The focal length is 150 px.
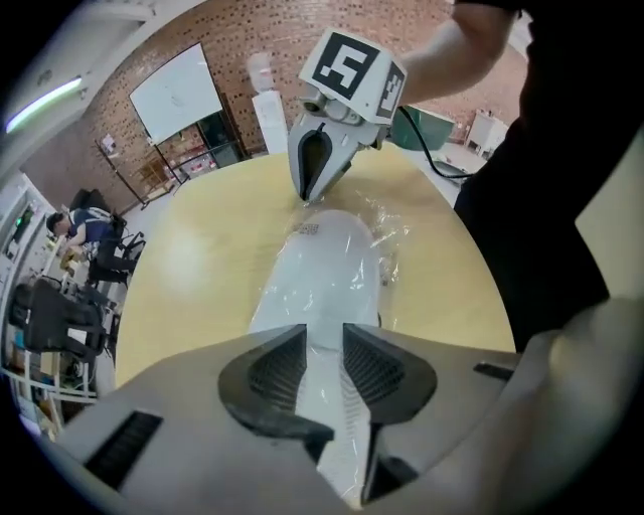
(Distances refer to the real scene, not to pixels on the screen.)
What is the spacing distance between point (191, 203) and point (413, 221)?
1.383 feet

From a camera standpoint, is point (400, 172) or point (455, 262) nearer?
point (455, 262)

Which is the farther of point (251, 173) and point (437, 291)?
point (251, 173)

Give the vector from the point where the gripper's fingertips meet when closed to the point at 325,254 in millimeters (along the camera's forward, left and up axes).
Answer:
(50, 5, 50)

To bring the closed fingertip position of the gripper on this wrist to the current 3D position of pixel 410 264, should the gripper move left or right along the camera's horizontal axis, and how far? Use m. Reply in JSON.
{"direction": "right", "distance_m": 0.090}

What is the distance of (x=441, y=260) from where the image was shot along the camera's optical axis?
0.506ft

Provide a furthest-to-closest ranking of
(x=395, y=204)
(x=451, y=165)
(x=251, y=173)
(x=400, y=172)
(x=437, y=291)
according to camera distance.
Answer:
(x=451, y=165) > (x=251, y=173) > (x=400, y=172) > (x=395, y=204) > (x=437, y=291)

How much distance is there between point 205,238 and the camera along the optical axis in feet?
0.675

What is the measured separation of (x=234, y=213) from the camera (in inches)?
8.97

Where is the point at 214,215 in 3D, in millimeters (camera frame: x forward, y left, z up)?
(231, 190, 64)

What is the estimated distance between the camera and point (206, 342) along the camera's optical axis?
129mm

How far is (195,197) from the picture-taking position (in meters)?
0.273

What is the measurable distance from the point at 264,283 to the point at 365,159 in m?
0.295

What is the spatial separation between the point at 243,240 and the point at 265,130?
2.225 meters

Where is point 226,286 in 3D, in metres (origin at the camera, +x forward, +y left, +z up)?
(0.163, 0.116, -0.042)

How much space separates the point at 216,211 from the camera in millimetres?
236

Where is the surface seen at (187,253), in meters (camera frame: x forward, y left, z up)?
(0.193, 0.213, -0.004)

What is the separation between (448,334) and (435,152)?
2663mm

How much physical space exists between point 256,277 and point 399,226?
7.45 inches

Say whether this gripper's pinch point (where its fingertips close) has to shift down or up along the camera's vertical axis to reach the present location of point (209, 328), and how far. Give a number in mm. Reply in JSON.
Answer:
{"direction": "down", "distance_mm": 34}

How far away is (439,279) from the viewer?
0.470 ft

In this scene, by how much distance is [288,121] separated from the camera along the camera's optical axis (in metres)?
1.788

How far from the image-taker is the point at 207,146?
1527 mm

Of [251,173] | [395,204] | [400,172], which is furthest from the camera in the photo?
[251,173]

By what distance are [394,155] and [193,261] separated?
42.7cm

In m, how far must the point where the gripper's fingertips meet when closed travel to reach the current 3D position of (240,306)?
0.106

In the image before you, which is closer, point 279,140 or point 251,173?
point 251,173
